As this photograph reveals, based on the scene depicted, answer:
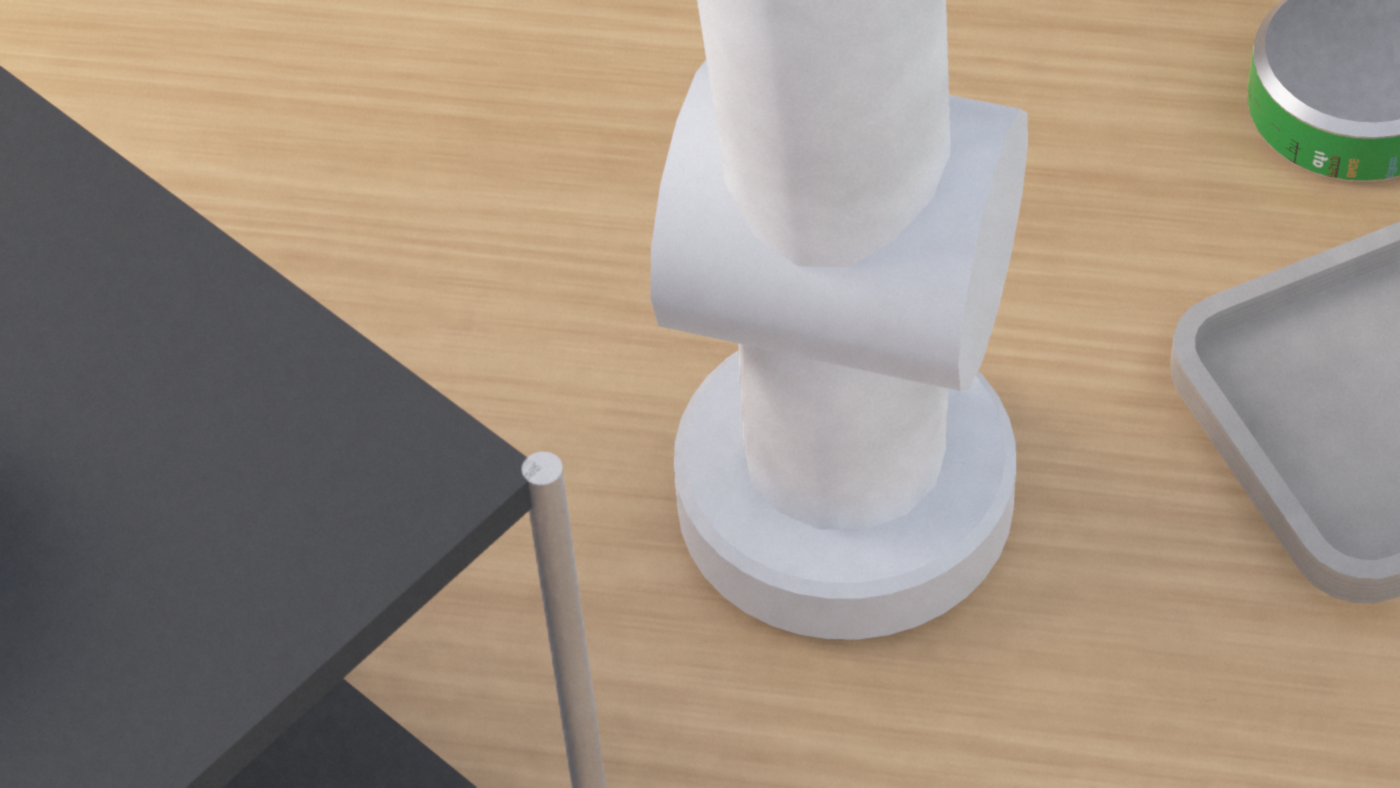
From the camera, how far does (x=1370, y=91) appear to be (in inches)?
47.74

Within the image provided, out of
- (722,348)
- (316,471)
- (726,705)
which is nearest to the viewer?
(316,471)

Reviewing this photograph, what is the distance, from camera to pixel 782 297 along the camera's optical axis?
0.985 metres

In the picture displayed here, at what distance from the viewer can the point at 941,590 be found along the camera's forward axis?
1.102 meters

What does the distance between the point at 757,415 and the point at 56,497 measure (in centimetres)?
30.0

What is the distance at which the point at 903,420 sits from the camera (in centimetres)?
105.7

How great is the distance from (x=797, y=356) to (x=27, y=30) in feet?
1.476

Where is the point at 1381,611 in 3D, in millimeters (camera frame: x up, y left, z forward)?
(-78, -244, 1112)

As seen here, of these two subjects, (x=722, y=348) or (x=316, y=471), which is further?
(x=722, y=348)

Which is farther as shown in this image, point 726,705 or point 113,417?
point 726,705

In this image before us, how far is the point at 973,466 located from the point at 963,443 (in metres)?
0.011

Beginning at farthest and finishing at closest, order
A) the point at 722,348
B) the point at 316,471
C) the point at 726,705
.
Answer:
the point at 722,348 > the point at 726,705 > the point at 316,471

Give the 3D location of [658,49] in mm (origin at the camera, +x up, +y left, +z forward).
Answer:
(143, 17, 1290)

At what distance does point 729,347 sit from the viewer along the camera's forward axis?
1.196 meters

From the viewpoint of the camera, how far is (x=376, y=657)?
111.9 centimetres

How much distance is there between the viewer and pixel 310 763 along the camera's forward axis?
1.079m

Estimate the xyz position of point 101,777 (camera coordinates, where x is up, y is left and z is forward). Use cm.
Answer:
(-9.8, 15.3, 79.4)

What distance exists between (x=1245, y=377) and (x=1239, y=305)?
0.092ft

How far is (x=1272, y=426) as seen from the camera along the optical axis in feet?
3.801

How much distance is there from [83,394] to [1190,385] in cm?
45.9

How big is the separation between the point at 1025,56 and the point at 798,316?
1.077ft

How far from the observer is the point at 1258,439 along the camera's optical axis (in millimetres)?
1155

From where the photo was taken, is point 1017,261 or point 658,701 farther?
point 1017,261
